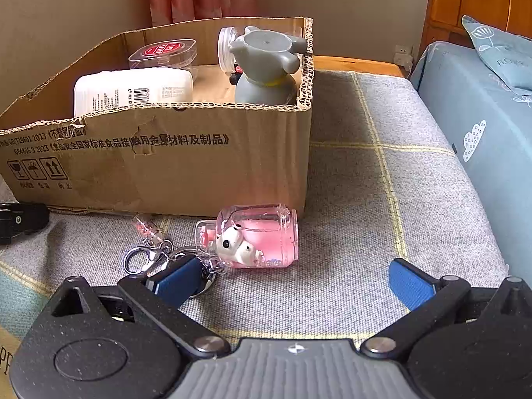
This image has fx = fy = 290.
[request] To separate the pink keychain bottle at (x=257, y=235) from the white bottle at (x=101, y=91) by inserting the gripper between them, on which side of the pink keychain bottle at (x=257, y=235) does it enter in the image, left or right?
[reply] left
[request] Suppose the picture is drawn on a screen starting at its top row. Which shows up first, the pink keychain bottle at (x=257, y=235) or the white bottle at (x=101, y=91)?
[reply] the white bottle
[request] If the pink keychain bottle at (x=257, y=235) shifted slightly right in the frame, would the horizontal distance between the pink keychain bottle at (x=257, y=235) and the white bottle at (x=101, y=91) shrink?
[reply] no
